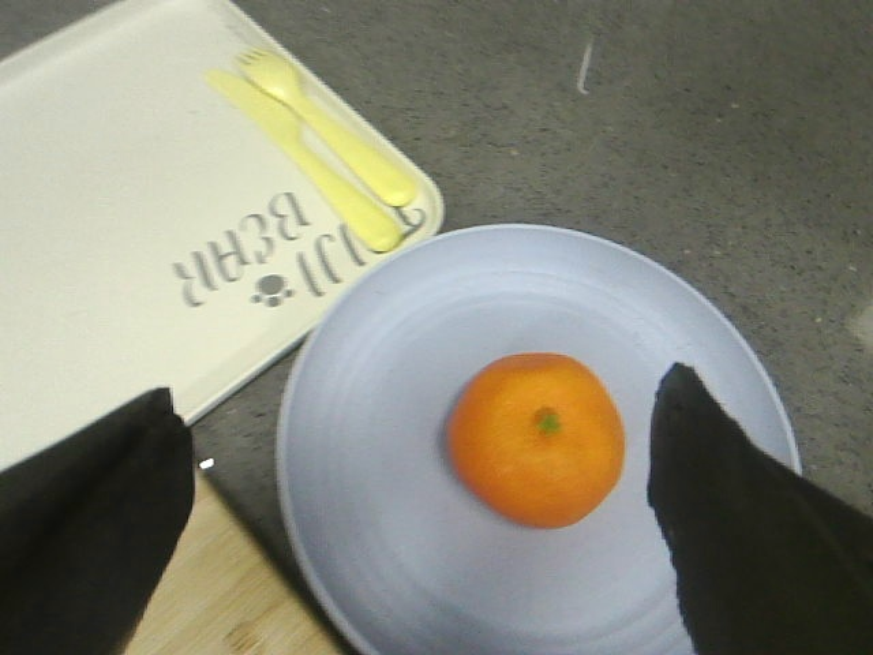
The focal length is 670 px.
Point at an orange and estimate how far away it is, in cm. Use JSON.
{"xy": [536, 438], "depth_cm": 25.5}
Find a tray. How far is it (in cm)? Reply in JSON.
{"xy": [109, 178], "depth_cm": 38.7}
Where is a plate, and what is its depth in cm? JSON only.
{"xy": [396, 545], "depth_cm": 29.2}
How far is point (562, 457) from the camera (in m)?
0.255
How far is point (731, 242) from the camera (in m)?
0.372
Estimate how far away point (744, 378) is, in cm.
30.8
